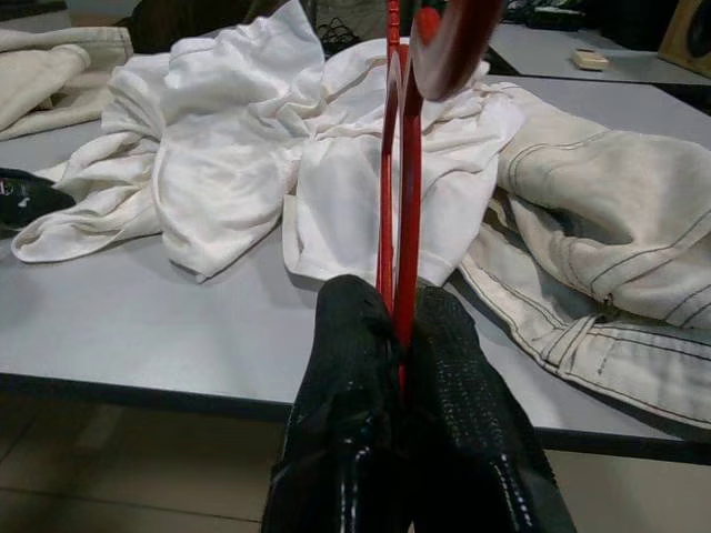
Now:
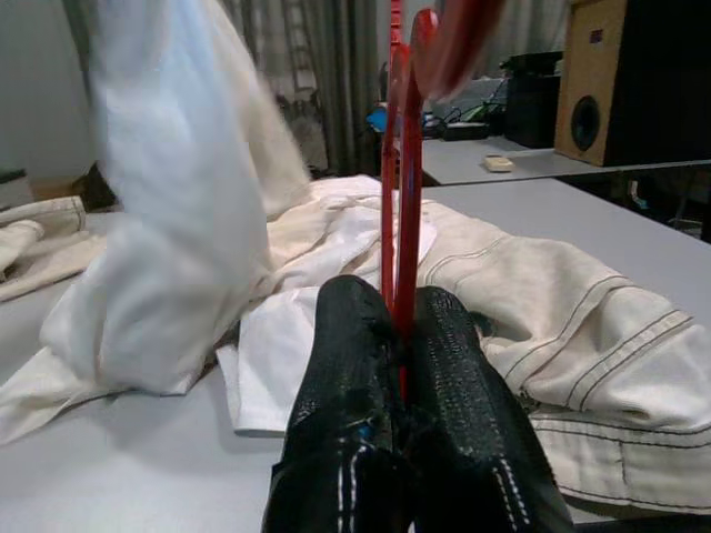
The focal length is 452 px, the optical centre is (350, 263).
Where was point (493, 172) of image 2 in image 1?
[582, 69]
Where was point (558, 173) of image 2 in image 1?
[659, 80]
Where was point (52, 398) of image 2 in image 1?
[104, 226]
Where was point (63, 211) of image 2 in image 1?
[110, 43]
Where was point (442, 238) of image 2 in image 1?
[529, 125]
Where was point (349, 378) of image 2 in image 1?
on the gripper
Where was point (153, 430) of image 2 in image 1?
[203, 273]
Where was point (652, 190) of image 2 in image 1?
out of view
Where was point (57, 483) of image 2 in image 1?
[110, 306]
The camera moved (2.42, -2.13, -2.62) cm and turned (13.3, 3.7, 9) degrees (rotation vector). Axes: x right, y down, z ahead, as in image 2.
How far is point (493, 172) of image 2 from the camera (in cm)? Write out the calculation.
Same point in image 1: (582, 69)
Lens distortion: small
Without the rotation = (582, 69) rotated by (-13.3, -3.7, -9) degrees = (509, 159)
Parallax in x = 509 − 493 = 16 px
Pixels from centre = 509 − 350 = 159 px
Depth = (focal length × move right − pixels from centre × move ahead) / parallax = (452 × 2.42 − 159 × (-2.62)) / 16 = (1093.84 − (-416.58)) / 16 = 1510.42 / 16 = 94.4 cm
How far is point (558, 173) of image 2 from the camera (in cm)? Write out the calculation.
Same point in image 1: (659, 80)
Lens distortion: small
Without the rotation = (659, 80) rotated by (-13.3, -3.7, -9) degrees = (577, 160)
Parallax in x = 577 − 558 = 19 px
Pixels from centre = 577 − 350 = 227 px
Depth = (focal length × move right − pixels from centre × move ahead) / parallax = (452 × 2.42 − 227 × (-2.62)) / 19 = (1093.84 − (-594.74)) / 19 = 1688.58 / 19 = 88.9 cm
